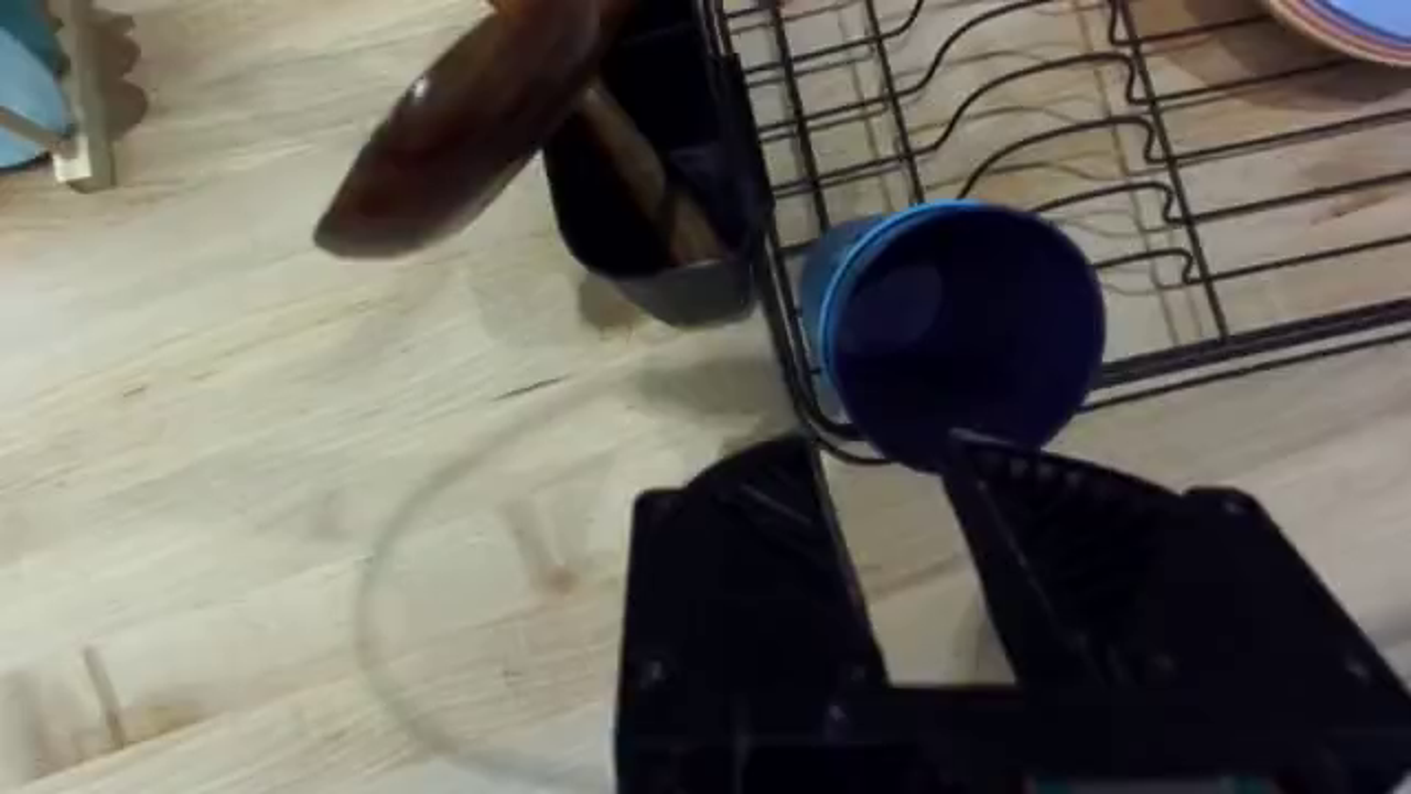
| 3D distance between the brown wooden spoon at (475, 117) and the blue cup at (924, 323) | 236 mm |
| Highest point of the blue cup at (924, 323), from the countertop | 123 mm |
